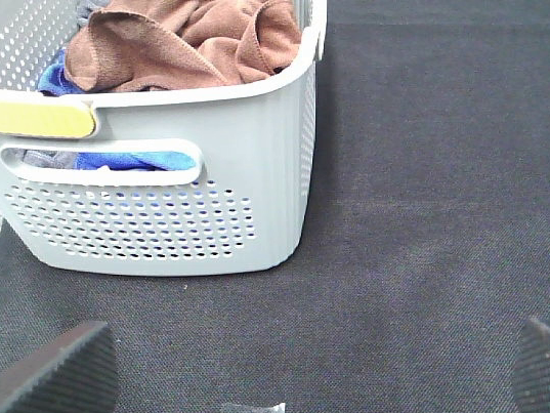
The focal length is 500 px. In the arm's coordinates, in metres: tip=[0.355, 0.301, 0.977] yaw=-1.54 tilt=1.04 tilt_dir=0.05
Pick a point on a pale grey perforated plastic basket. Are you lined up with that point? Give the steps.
Pale grey perforated plastic basket: at (268, 154)
Where the gripper would land if it went straight down: below the image
Gap right in the image ~ -0.031 m
Gap up in the image ~ 0.185 m
Image right, in the arm's axes = (cos(yaw), sin(yaw)) = (cos(-1.54), sin(-1.54)) = (0.031, -1.000)
Image up, in the arm's axes = (-sin(yaw), cos(yaw)) = (1.000, 0.031)
Move = gap right * image right + gap up * image up = -0.031 * (0.031, -1.000) + 0.185 * (1.000, 0.031) = (0.184, 0.037) m
Goal = tip + move = (0.355, 0.301) + (0.184, 0.037) = (0.539, 0.338) m
Length of the move = sqrt(0.184**2 + 0.037**2) = 0.188 m
Lined up (within 0.02 m)? 0.188 >= 0.02, so no
